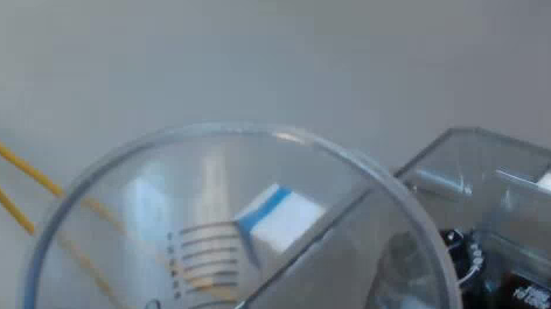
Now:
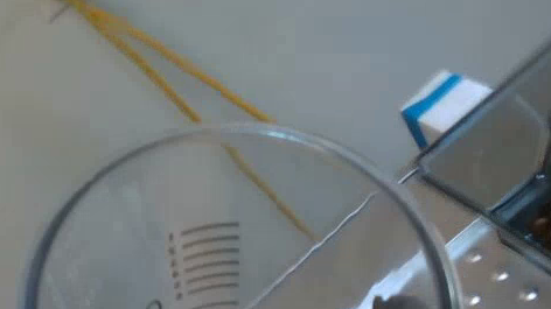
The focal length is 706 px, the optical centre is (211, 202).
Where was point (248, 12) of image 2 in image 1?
[84, 110]
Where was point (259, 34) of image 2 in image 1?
[95, 134]
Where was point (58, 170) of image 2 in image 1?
out of view
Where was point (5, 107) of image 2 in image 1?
out of view
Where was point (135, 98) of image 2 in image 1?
out of view
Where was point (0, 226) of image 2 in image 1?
out of view
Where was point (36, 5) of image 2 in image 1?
out of view
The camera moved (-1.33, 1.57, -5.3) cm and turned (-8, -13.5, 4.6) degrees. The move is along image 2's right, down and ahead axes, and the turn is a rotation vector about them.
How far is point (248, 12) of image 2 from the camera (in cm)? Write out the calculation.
Same point in image 1: (84, 110)
Lens distortion: small
With the camera's turn undone = (84, 110) rotated by (8, 13.5, -4.6) degrees = (240, 13)
Shift in x = 240 - 248 = -8 px, too small to triangulate
Estimated depth: about 104.9 cm
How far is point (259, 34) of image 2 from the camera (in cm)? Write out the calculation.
Same point in image 1: (95, 134)
Lens distortion: small
With the camera's turn undone = (95, 134) rotated by (8, 13.5, -4.6) degrees = (253, 37)
Shift in x = 253 - 259 = -6 px, too small to triangulate
Estimated depth: about 106.9 cm
